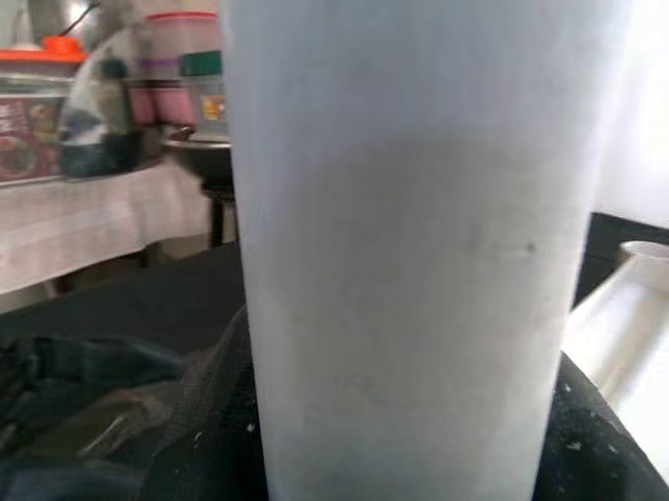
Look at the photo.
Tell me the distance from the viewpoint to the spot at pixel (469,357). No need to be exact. The z-distance from the camera to the spot at pixel (469,357) is 5 centimeters.
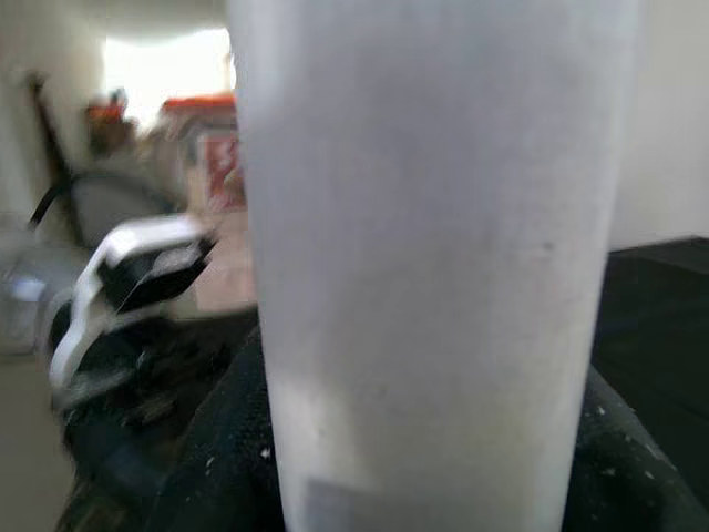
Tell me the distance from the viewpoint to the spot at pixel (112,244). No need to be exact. The z-distance from the camera to the spot at pixel (112,244) is 20 centimeters.
